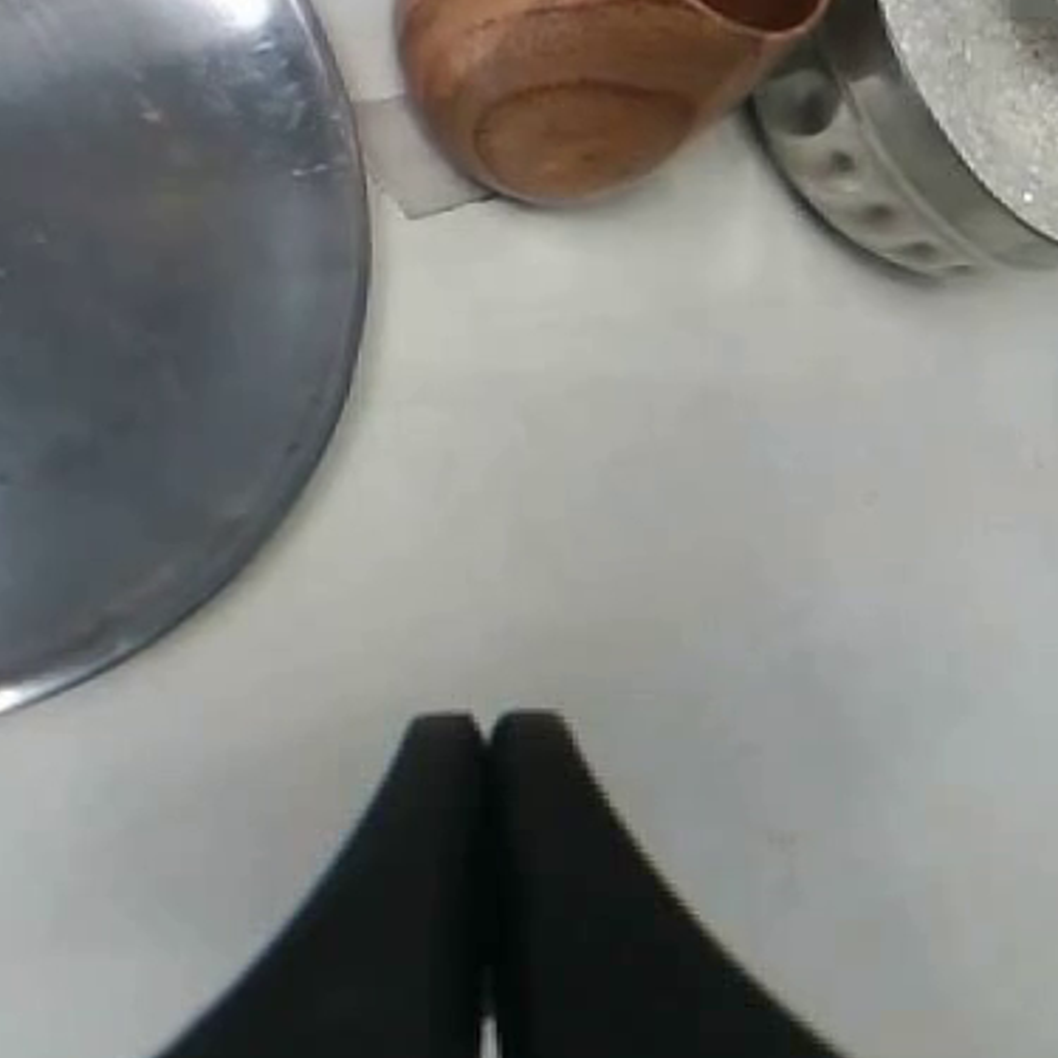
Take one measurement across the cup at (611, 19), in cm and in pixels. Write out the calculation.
Actual size ≈ 8.7 cm
Edge pixels: (399, 19), (816, 19)
Apparent size = 816 - 399 = 417 px
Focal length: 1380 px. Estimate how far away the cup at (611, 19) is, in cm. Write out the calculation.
Depth = focal length × actual size / apparent size = 1380 × 8.7 / 417 = 28.8 cm
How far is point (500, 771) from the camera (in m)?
0.103
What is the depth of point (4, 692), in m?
0.217
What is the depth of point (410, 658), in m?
0.275
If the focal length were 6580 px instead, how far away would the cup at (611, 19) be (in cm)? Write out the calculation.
Depth = focal length × actual size / apparent size = 6580 × 8.7 / 417 = 137.3 cm
